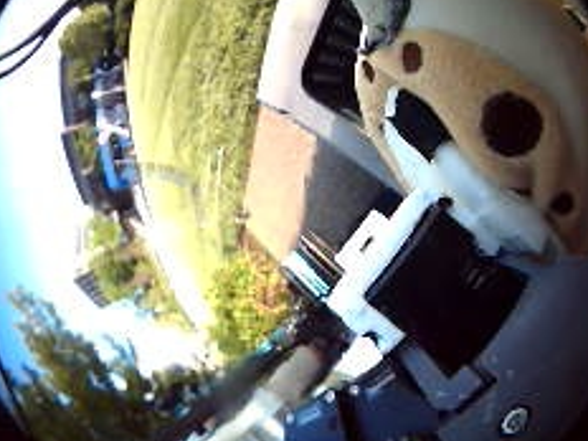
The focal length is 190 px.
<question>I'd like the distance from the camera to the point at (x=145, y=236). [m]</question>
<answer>4.87 metres</answer>
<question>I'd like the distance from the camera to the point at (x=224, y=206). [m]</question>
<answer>2.38 metres</answer>
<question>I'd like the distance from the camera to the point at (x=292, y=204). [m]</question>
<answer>1.51 metres</answer>
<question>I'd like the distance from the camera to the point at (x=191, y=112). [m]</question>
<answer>2.12 metres</answer>
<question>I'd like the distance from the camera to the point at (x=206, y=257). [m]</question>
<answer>3.85 metres</answer>
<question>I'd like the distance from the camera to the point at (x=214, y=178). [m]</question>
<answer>2.28 metres</answer>
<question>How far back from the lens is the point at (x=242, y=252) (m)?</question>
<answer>2.45 metres</answer>
